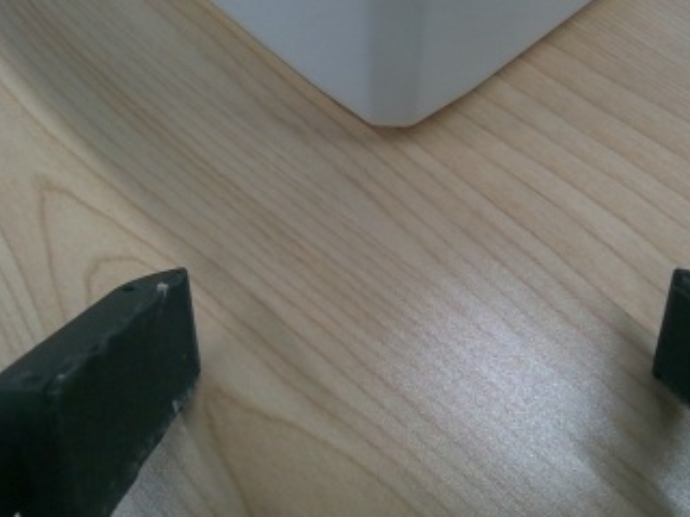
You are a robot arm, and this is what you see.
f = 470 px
### For the point at (259, 464) and the point at (615, 104), which is farther from the camera?
point at (615, 104)

